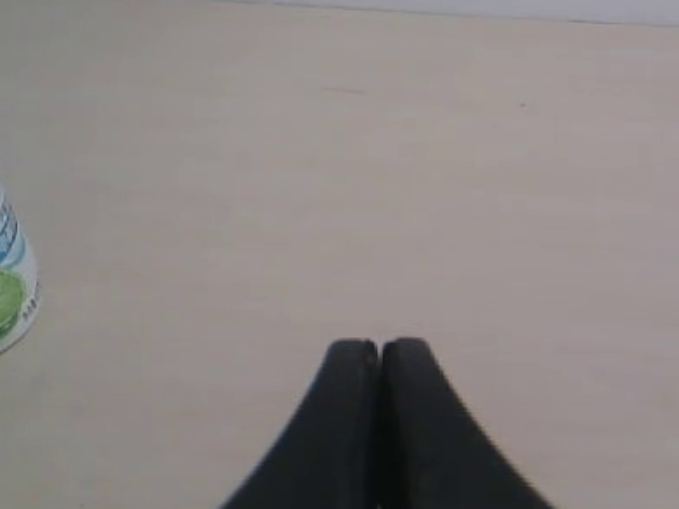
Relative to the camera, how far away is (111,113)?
0.53 metres

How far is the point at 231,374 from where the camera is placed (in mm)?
370

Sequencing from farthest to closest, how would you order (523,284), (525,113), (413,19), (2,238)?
(413,19) > (525,113) > (523,284) > (2,238)

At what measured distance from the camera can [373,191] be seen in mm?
472

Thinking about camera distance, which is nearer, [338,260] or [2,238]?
[2,238]

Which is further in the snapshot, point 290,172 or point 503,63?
point 503,63

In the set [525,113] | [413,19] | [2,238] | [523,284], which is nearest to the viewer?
[2,238]

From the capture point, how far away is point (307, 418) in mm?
90

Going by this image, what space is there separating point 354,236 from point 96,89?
221 millimetres

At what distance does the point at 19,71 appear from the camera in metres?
0.57

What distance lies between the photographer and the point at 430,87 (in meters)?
0.56

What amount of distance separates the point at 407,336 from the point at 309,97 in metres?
0.22

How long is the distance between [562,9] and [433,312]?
1.142 feet

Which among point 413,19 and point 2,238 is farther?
point 413,19

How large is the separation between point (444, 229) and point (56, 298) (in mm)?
193

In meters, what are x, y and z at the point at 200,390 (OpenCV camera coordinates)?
(-0.057, 0.055, 0.363)

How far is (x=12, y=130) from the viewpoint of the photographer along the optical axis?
51.2cm

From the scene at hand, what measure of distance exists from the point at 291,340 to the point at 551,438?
4.64 inches

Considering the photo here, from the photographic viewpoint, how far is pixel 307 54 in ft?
1.96

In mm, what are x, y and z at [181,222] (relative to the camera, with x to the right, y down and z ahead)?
(-82, -17, 449)

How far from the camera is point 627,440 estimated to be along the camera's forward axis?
34.8cm

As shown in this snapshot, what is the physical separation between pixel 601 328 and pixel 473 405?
8.0 cm

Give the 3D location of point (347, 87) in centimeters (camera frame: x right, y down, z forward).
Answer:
(0.5, -11.1, 56.1)
